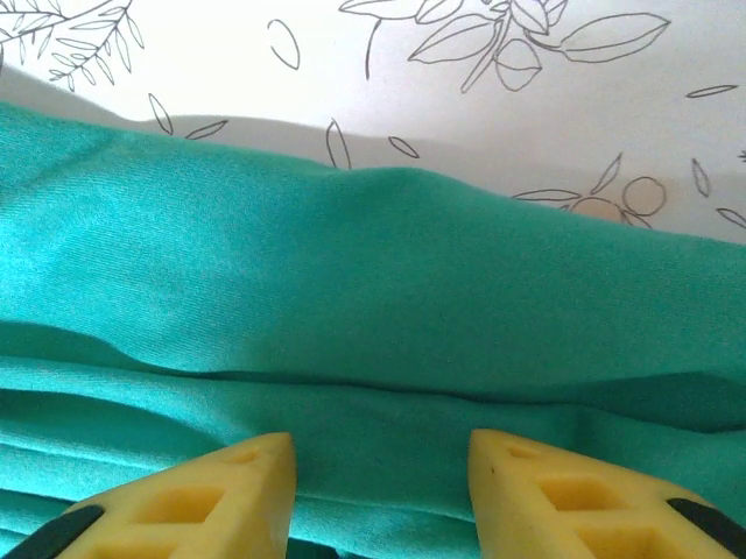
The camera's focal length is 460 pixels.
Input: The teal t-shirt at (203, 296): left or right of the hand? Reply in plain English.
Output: Relative to the gripper, the teal t-shirt at (203, 296) is on the left.
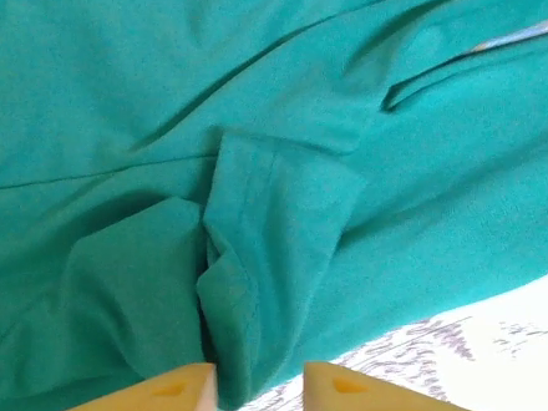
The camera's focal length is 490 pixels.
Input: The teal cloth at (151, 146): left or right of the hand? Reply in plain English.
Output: Relative to the gripper, the teal cloth at (151, 146) is on the left.
